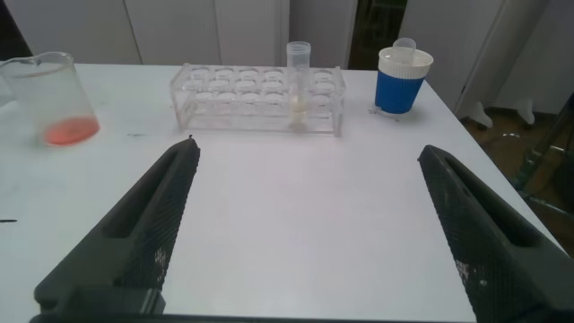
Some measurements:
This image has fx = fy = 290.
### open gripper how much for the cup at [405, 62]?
6.7 centimeters

